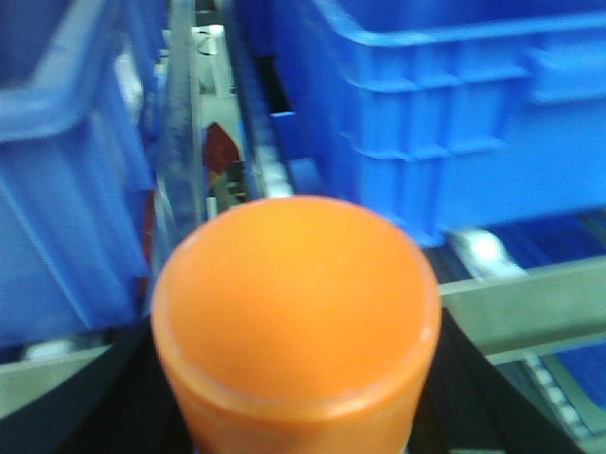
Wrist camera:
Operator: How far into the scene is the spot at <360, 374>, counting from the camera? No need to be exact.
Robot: ~3 inches
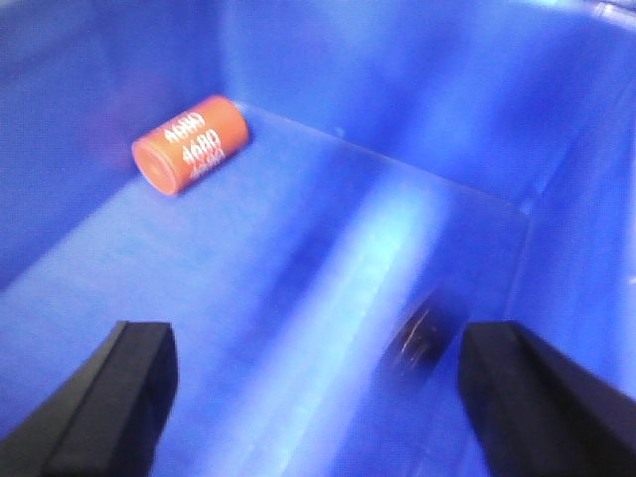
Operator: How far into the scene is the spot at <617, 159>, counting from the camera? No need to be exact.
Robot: ~11 inches
